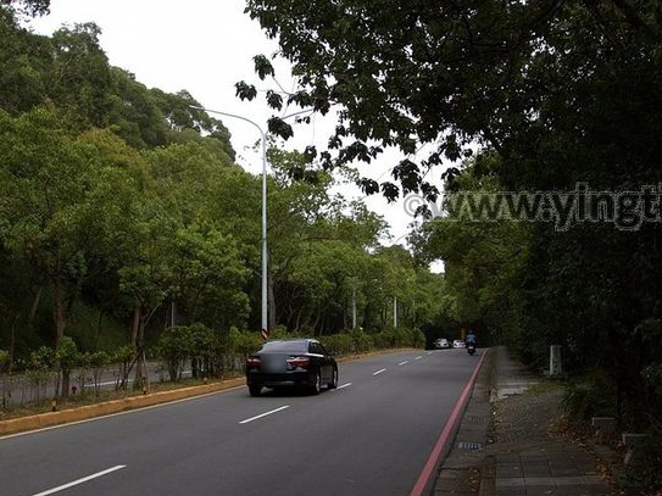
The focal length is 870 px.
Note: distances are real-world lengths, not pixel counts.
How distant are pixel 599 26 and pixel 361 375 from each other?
21.6 metres

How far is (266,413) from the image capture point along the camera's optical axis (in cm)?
1726

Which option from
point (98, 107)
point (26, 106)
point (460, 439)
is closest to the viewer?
point (460, 439)

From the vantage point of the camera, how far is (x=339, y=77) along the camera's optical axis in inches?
393

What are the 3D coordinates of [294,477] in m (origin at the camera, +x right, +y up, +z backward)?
(-0.43, -2.64, -10.26)

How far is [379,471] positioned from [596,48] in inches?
232

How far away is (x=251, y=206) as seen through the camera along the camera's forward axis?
3676cm

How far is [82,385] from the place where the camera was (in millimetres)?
19022

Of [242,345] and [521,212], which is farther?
[242,345]

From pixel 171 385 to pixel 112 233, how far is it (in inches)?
178

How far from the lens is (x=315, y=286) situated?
1835 inches

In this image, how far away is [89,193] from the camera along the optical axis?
24090 mm

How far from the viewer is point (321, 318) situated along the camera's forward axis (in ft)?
224

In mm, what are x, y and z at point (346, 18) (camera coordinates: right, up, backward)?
(167, 2443, -9202)

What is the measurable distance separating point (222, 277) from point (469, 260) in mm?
9977

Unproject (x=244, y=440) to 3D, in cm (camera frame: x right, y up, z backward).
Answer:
(-131, -288, -1324)

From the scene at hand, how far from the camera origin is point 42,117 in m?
28.1

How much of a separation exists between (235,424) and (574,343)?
5.86m

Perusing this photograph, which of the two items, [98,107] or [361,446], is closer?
[361,446]

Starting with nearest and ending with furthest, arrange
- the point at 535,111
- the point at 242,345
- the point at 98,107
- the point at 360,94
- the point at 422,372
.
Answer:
the point at 360,94, the point at 535,111, the point at 242,345, the point at 422,372, the point at 98,107

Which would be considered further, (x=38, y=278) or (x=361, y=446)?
(x=38, y=278)

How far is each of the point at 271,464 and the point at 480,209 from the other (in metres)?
13.0

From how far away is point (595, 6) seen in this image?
10.2 metres
